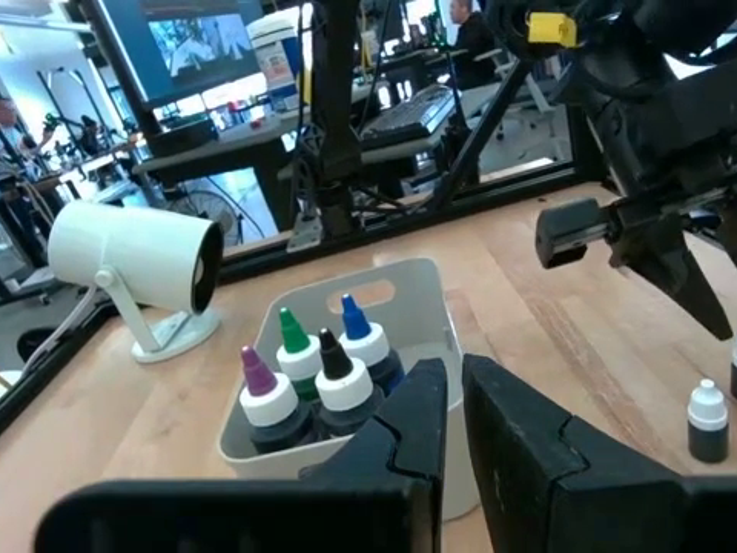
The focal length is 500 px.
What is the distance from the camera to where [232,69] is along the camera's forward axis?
4.558ft

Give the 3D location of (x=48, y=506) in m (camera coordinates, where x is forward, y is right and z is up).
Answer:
(0.394, -0.245, -0.177)

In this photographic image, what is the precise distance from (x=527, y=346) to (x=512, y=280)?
0.388ft

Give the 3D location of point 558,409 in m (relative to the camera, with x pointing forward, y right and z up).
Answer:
(0.076, 0.030, -0.021)

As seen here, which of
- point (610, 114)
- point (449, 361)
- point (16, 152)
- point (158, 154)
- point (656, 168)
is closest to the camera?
point (656, 168)

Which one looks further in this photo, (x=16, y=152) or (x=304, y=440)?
(x=16, y=152)

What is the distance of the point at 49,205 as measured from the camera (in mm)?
3782

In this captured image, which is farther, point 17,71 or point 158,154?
point 17,71

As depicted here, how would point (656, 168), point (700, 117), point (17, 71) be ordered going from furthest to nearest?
1. point (17, 71)
2. point (656, 168)
3. point (700, 117)

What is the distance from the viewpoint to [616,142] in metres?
0.293

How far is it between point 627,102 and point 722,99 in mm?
58

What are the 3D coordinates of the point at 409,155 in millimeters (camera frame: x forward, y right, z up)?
(938, 79, 227)

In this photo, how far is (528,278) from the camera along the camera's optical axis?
48.9 centimetres

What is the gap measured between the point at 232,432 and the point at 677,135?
0.927ft

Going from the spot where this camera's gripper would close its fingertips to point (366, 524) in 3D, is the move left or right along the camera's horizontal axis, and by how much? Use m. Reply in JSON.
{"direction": "left", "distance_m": 0.018}

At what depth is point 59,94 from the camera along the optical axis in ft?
13.706

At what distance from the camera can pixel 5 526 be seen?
38.7cm

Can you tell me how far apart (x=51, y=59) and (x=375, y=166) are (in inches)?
175.17

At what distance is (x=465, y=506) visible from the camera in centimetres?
27.2

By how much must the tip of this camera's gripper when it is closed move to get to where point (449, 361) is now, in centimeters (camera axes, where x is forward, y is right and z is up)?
(29.6, 4.9, -5.0)

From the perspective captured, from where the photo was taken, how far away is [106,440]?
45.2 cm

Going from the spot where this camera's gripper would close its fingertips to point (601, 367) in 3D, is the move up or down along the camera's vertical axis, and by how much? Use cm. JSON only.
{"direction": "down", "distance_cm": 4.5}

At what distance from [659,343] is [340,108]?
0.445 m

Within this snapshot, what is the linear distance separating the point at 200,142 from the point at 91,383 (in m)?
0.805

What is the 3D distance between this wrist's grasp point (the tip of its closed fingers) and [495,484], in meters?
0.032

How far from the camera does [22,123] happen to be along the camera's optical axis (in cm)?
387.0

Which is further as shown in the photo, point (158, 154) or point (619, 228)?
point (158, 154)
